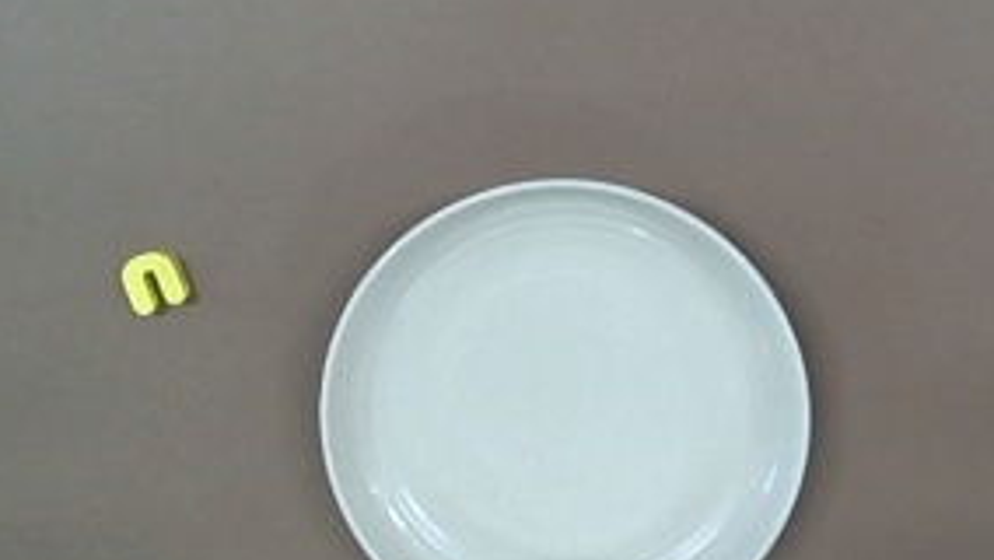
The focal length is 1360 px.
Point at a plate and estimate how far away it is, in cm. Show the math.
Position in the image: (568, 400)
Opposite edges: (323, 443), (806, 389)
Apparent size = sqrt((806 - 323)^2 + (443 - 389)^2) = 486 px
Actual size ≈ 19.9 cm
Depth = focal length * actual size / apparent size = 1360 * 19.9 / 486 = 55.7 cm
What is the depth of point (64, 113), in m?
0.559
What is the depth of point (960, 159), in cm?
55.1
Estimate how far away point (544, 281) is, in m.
0.558
